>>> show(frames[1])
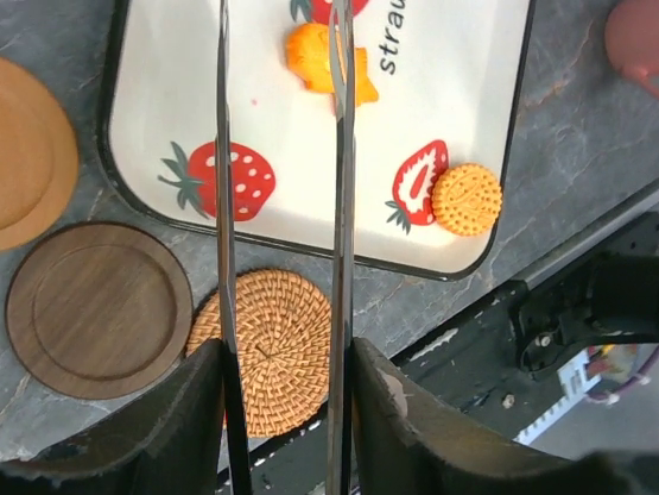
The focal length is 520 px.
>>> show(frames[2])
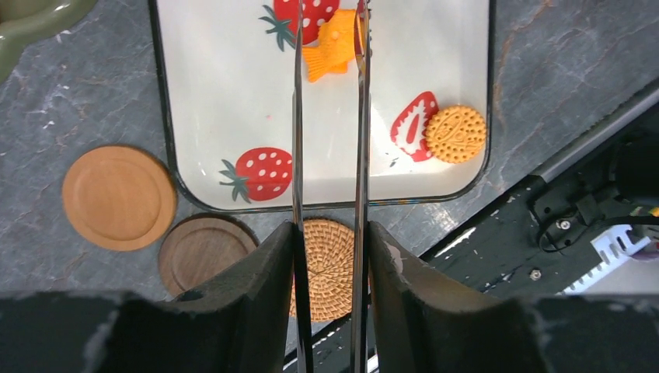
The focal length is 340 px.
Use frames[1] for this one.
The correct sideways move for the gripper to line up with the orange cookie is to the right.
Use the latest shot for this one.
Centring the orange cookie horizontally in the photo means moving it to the left.
